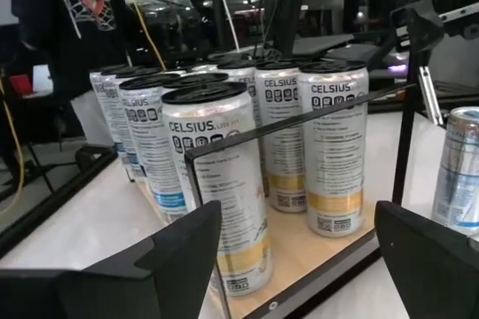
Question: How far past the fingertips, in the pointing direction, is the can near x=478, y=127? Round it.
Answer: That'd be 0.17 m.

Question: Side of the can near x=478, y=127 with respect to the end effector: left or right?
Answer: Should be right.

